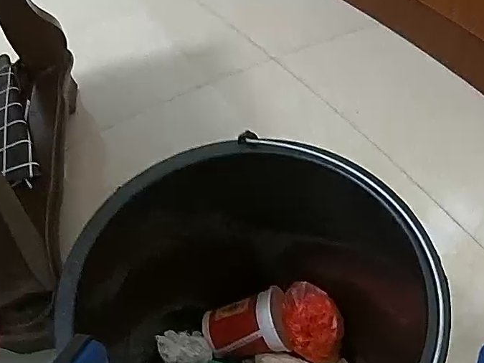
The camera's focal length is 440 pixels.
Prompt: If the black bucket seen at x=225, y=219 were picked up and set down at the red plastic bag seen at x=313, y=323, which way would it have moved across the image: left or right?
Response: right

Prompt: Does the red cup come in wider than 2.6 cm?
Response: yes

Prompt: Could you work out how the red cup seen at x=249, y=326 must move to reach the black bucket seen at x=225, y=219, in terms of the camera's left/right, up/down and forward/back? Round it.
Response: 2 cm to the left, 10 cm up, 4 cm back

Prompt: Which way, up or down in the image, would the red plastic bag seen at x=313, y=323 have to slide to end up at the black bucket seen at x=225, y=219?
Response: up

